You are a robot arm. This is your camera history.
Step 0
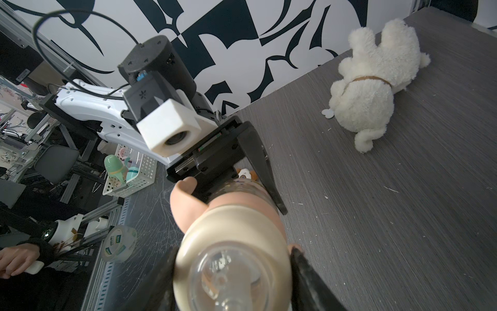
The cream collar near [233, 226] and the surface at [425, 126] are 494mm apart.
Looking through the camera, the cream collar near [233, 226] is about 81mm away.
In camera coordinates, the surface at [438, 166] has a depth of 324mm.
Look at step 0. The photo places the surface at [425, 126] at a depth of 365mm.
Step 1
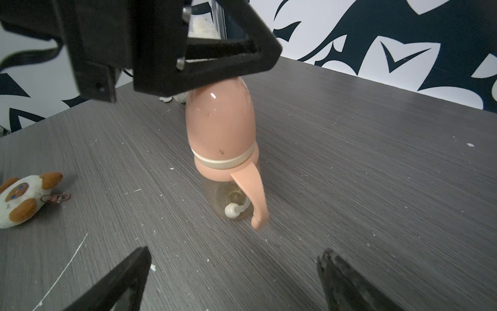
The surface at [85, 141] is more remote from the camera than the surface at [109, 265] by 169mm.
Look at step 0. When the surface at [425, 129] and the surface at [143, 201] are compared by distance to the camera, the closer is the surface at [425, 129].
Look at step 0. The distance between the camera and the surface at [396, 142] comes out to 376mm.
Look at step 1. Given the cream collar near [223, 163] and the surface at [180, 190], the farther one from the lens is the surface at [180, 190].
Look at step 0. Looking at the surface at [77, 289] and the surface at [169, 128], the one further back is the surface at [77, 289].
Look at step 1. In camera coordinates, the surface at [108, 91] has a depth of 75mm.
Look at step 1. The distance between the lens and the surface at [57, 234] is 235mm.
